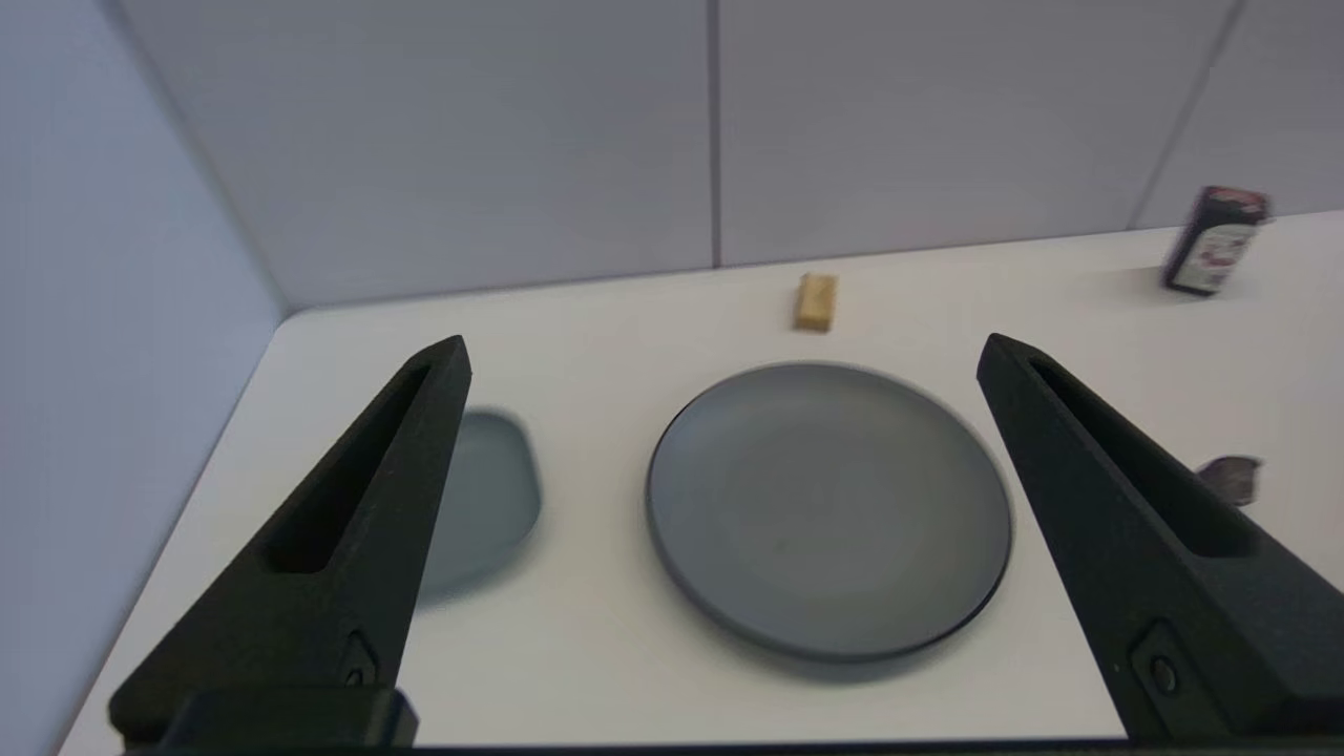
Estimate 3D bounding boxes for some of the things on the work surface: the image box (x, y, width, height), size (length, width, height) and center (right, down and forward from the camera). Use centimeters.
- gray round plate: [646, 363, 366, 297], [21.4, 20.8, 2.1], [9.6, 7.6, 43.1] cm

